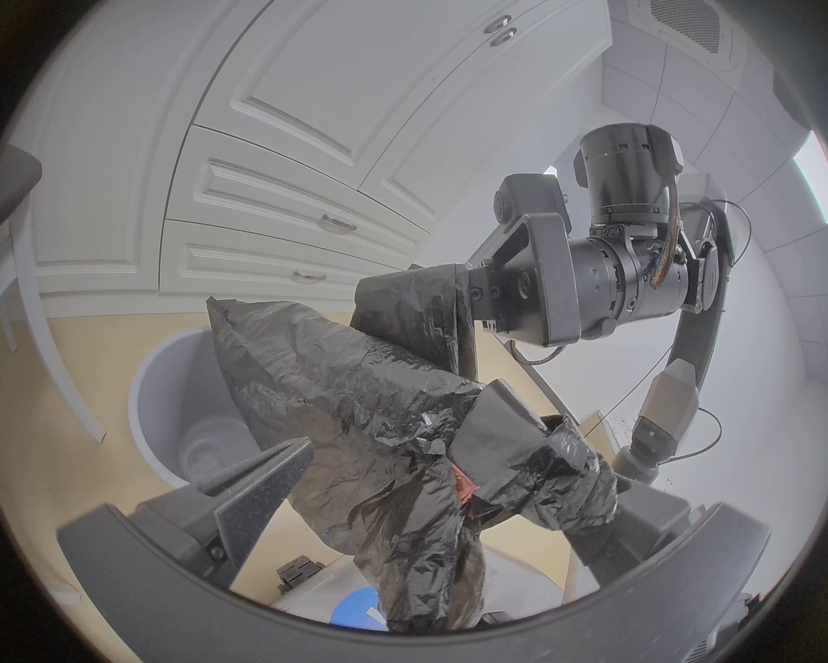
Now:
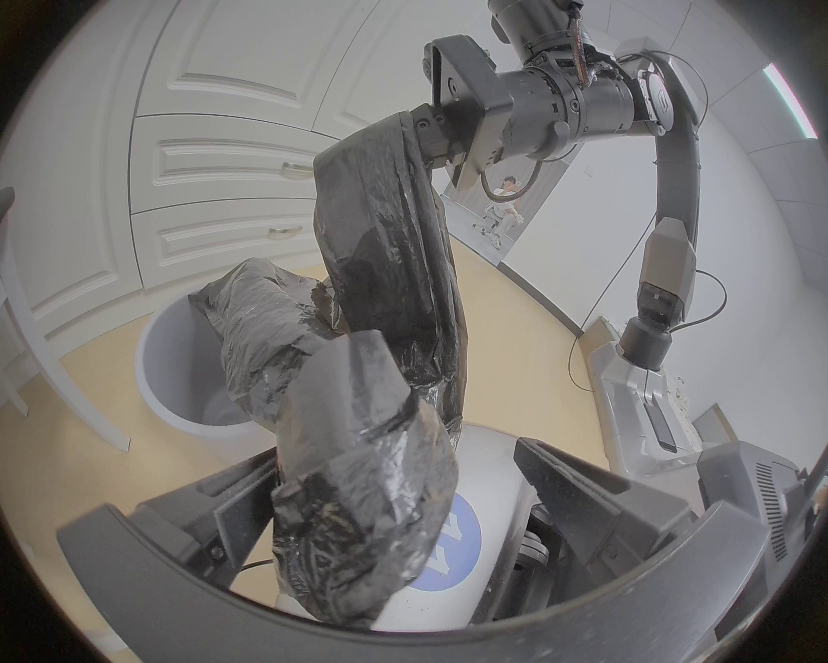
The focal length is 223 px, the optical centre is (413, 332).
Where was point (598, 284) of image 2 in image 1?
[601, 379]
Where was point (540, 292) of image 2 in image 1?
[542, 377]
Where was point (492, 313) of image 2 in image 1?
hidden
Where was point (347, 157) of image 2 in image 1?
[374, 313]
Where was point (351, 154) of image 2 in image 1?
[378, 311]
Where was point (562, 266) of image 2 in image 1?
[568, 356]
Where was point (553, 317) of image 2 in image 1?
[550, 405]
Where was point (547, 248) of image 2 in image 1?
hidden
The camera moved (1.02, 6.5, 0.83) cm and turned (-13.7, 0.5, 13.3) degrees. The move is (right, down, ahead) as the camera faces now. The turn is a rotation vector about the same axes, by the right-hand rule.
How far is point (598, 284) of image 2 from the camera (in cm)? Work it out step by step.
Match in image 1: (601, 379)
Lens distortion: too large to triangulate
Estimated depth: about 163.5 cm
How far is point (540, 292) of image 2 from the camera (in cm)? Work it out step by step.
Match in image 1: (542, 377)
Lens distortion: too large to triangulate
Estimated depth: about 196.9 cm
